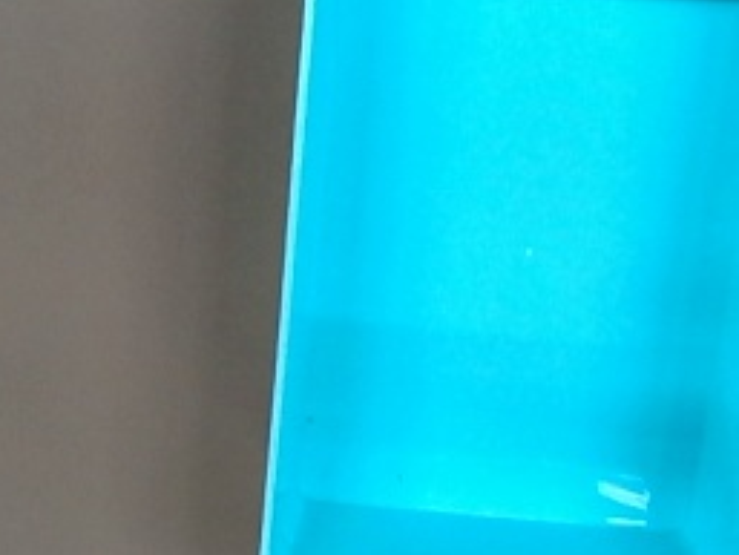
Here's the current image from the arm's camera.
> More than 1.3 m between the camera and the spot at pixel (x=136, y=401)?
Nope
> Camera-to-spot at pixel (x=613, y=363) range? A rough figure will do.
Roughly 0.57 m.
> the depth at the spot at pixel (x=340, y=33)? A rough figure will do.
Somewhere near 0.52 m.
